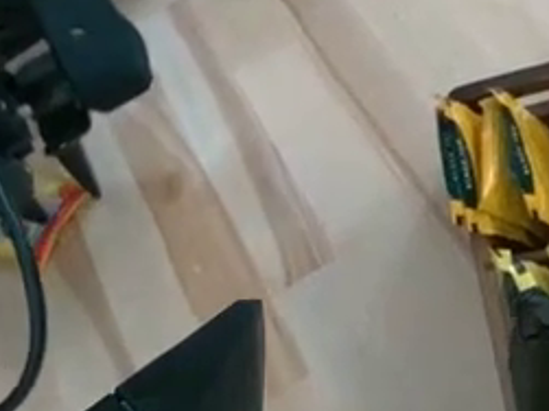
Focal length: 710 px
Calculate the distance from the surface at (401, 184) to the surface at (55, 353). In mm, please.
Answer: Straight line: 222 millimetres.
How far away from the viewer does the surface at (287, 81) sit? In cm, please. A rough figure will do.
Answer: Close to 44 centimetres.
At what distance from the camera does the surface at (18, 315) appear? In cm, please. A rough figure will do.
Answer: Maybe 44 centimetres.
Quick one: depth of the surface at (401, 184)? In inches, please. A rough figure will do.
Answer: Roughly 15 inches from the viewpoint.
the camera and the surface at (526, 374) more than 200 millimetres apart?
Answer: No.
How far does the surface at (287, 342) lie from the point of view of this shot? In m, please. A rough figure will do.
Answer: Roughly 0.37 metres from the viewpoint.
